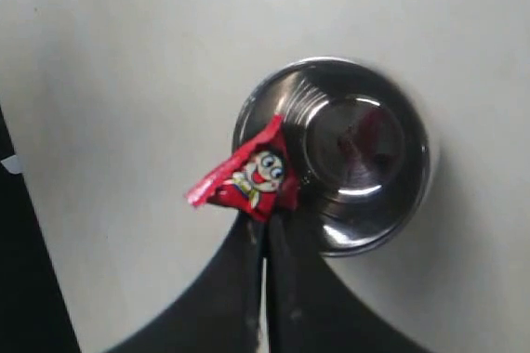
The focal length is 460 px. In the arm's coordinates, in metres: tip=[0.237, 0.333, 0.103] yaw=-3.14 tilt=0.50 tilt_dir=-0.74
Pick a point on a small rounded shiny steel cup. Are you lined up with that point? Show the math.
Small rounded shiny steel cup: pixel (363, 156)
Where the gripper would land: (338, 188)
Gap right in the picture ~ 0.010 m
Gap up in the picture ~ 0.014 m
Picture right, in the arm's axes = (cos(yaw), sin(yaw)) = (cos(-3.14), sin(-3.14)) = (-1.000, -0.002)
Picture up, in the arm's axes = (-sin(yaw), cos(yaw)) = (0.002, -1.000)
Move = gap right * picture right + gap up * picture up = 0.010 * (-1.000, -0.002) + 0.014 * (0.002, -1.000) = (-0.010, -0.014) m
Goal = tip + move = (0.237, 0.333) + (-0.010, -0.014) = (0.227, 0.319) m
Length of the move = sqrt((-0.010)**2 + (-0.014)**2) = 0.017 m
Lined up (within 0.02 m)? 0.017 < 0.02, so yes
